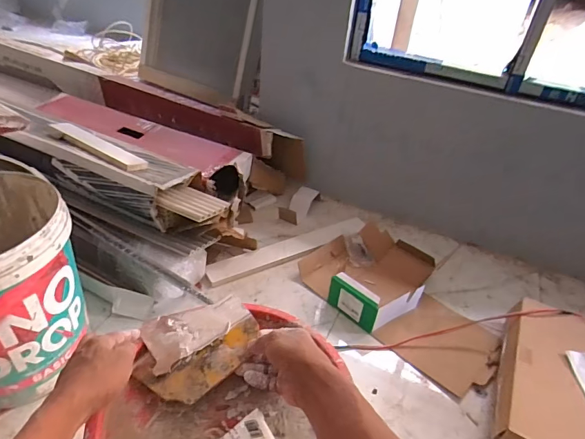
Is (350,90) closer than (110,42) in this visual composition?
Yes

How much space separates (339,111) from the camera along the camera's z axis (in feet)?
4.460

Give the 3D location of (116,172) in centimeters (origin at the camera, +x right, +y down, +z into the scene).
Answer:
(-44.9, -12.1, 104.5)

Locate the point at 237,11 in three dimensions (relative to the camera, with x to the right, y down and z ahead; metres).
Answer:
(-0.249, -0.946, 1.857)

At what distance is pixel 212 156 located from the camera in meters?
1.276

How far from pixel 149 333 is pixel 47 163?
0.826 metres

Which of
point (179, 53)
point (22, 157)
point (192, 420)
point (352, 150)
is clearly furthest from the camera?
point (179, 53)

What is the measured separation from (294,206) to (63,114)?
83.9 cm

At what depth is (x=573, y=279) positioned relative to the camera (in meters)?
1.193

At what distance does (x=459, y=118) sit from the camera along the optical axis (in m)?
1.223

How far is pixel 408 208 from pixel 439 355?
0.554 meters

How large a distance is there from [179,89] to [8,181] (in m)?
1.416

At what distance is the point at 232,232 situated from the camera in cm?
111.7

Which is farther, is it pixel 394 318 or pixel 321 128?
pixel 321 128

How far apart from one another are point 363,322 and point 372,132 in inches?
25.16

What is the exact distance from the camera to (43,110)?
138.2cm

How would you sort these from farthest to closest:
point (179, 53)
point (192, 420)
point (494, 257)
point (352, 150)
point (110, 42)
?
1. point (110, 42)
2. point (179, 53)
3. point (352, 150)
4. point (494, 257)
5. point (192, 420)

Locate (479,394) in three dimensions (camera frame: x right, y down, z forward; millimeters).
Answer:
(410, 384, 897)

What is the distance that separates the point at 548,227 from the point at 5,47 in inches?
91.14

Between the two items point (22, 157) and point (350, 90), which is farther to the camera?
point (350, 90)

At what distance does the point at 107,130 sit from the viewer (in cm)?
134.2

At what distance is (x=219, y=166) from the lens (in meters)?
1.203

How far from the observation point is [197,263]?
3.419 feet
